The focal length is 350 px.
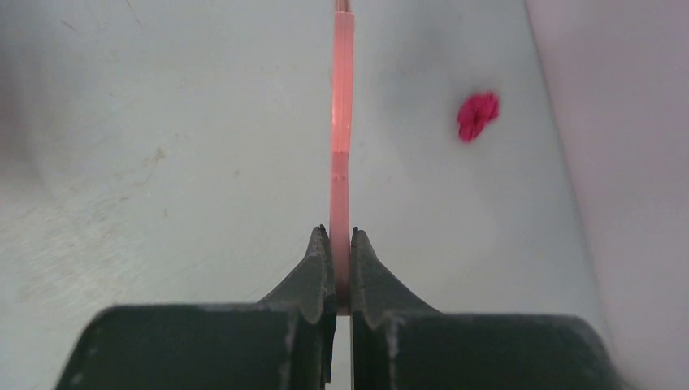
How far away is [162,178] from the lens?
33.1cm

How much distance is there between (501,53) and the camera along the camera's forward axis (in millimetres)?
411

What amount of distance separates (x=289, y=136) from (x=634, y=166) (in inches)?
15.09

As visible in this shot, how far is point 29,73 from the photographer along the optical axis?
288 millimetres

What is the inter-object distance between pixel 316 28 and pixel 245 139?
0.130 meters

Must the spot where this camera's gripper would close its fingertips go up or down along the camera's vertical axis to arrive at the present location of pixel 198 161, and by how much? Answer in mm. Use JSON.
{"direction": "up", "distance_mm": 50}

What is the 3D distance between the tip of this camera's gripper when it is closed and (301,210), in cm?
23.2

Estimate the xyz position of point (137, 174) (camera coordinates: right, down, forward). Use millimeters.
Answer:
(-196, -20, 325)

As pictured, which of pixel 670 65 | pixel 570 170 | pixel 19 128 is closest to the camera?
pixel 19 128

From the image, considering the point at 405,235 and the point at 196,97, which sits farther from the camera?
the point at 405,235

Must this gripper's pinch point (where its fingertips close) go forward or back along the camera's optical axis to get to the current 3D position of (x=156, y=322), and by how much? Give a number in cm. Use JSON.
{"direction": "back", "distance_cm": 11.7}

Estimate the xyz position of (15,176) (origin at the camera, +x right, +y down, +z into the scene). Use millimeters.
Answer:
(-285, -16, 298)

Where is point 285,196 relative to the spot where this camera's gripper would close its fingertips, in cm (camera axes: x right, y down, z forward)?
(-6.3, -1.6, 21.9)

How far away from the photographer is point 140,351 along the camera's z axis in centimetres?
3.1

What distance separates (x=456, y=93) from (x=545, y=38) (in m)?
0.127

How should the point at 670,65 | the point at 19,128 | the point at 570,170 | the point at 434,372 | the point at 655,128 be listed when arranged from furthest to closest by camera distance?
the point at 570,170
the point at 655,128
the point at 670,65
the point at 19,128
the point at 434,372

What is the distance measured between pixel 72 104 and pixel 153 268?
164mm

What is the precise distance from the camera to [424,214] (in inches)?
16.57

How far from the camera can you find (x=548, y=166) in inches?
18.17

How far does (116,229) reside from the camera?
328 millimetres

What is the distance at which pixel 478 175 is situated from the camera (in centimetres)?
43.2

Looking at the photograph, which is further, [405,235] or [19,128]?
[405,235]

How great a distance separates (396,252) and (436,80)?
203 mm

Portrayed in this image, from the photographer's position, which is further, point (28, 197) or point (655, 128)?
point (655, 128)

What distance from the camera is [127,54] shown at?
0.999 feet

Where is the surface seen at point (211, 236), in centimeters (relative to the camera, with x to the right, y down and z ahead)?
(-13.8, 4.2, 35.4)

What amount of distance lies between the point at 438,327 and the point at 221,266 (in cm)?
36.2
